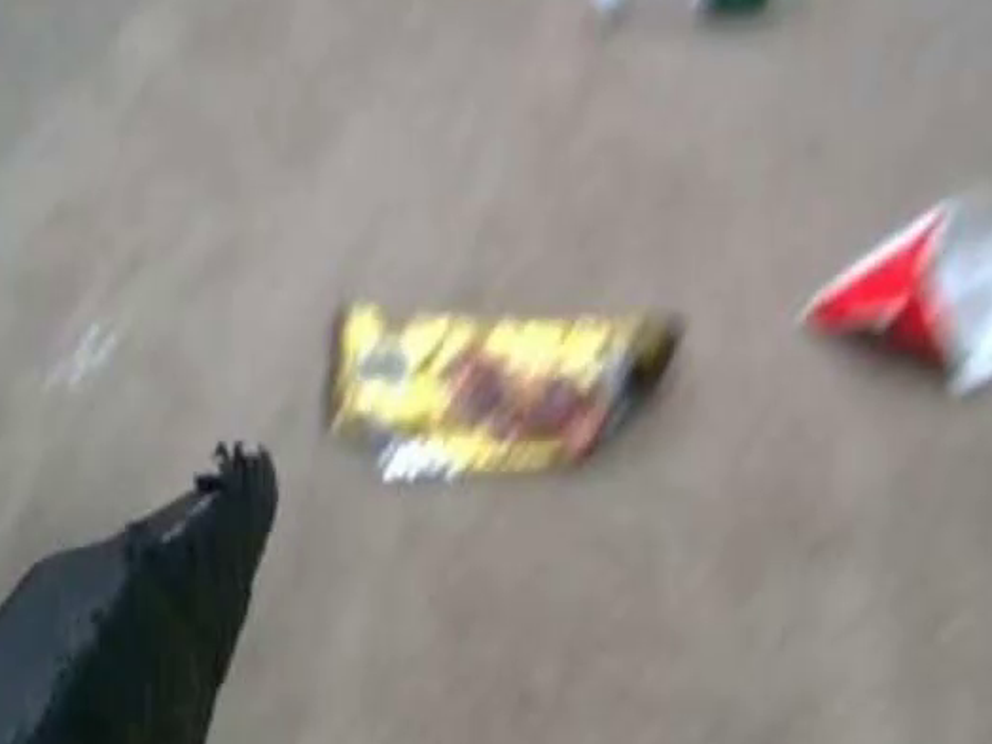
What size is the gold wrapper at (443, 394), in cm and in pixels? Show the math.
Actual size ≈ 17.6 cm
Opposite edges: (328, 390), (640, 402)
Apparent size = √((640 − 328)² + (402 − 390)²) = 312 px
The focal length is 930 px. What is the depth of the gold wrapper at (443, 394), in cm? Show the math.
Distance = focal length × actual size / apparent size = 930 × 17.6 / 312 = 52.5 cm
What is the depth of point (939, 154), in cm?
66.5
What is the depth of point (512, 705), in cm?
42.8
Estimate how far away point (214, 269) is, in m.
0.616
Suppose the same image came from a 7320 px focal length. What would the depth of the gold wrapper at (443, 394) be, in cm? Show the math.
Distance = focal length × actual size / apparent size = 7320 × 17.6 / 312 = 412.9 cm
